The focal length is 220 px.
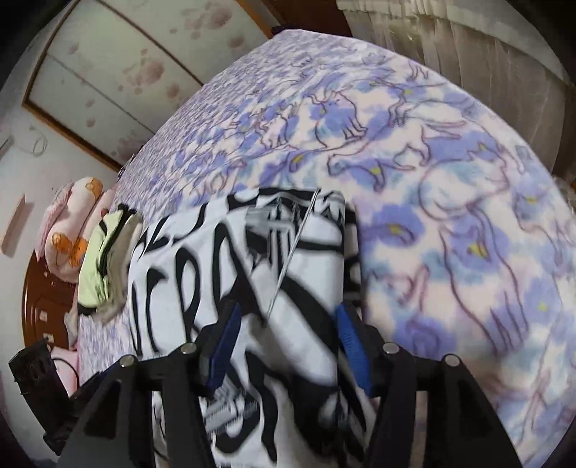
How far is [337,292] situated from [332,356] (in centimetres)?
3.9

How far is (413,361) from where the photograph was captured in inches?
2.49

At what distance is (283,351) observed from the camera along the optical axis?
0.125 meters

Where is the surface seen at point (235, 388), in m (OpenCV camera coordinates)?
(-0.039, 0.102, 0.133)

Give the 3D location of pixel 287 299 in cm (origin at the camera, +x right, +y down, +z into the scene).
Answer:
(-0.1, 3.2, 13.5)

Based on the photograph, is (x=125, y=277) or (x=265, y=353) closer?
(x=265, y=353)

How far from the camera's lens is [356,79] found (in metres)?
0.249

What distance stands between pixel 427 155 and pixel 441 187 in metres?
0.038

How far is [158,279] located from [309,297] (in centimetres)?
16.2

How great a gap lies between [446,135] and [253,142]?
0.935 ft

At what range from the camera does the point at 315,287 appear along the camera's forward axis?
13.3 cm

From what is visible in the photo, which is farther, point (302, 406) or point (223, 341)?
point (302, 406)

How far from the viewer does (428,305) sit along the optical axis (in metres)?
0.131

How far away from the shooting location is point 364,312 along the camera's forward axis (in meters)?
0.155

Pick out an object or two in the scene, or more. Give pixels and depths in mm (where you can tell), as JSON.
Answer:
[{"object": "pink pillow", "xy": [72, 223]}, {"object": "purple flowered blanket", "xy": [449, 179], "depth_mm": 148}]

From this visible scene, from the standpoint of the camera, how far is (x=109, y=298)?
36.5 cm

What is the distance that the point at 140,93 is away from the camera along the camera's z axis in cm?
124.7

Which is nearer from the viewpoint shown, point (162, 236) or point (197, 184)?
point (162, 236)
